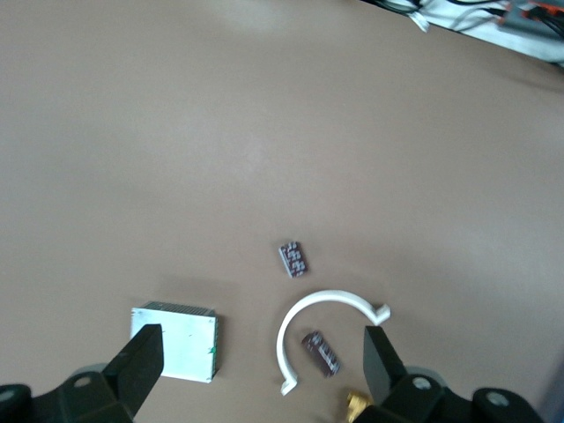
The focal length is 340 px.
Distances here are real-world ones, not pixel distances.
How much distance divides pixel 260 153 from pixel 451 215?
29.5 centimetres

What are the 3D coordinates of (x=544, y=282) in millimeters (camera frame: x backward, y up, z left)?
(-479, -95, -367)

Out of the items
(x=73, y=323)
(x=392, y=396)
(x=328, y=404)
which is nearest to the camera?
(x=392, y=396)

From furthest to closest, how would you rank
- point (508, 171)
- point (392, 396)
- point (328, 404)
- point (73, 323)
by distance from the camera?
1. point (73, 323)
2. point (328, 404)
3. point (508, 171)
4. point (392, 396)

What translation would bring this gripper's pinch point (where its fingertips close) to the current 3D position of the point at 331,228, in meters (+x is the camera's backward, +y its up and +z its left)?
(-0.348, 0.042, -0.081)

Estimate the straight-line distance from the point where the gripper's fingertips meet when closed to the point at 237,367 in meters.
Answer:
0.418

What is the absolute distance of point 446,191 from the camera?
0.491 metres

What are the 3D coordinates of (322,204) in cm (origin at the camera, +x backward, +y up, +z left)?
(-51.2, 1.7, -5.6)

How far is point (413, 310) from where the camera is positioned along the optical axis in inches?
19.75

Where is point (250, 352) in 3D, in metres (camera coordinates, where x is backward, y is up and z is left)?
(-0.533, -0.214, 0.053)

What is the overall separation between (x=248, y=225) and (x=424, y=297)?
0.282 m

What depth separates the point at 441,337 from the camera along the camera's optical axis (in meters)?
0.498

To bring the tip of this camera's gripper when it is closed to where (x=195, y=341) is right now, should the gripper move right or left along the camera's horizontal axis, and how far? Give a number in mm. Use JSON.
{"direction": "left", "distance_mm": 123}

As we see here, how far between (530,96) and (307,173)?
1.077 ft

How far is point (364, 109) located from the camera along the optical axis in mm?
500

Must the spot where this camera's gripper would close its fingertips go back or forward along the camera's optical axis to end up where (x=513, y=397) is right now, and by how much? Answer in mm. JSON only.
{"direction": "back", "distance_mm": 70}

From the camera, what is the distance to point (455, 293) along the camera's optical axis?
494mm

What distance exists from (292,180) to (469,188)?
25.5cm

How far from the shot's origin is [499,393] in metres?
0.096

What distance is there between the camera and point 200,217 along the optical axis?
1.753ft

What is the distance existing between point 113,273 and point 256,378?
28.7cm

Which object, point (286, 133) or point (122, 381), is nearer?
point (122, 381)

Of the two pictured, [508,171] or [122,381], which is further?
[508,171]

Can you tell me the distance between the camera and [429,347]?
0.501 metres

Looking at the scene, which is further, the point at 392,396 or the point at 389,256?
the point at 389,256

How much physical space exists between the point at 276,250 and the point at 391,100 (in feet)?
0.918

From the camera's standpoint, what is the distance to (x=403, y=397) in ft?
0.322
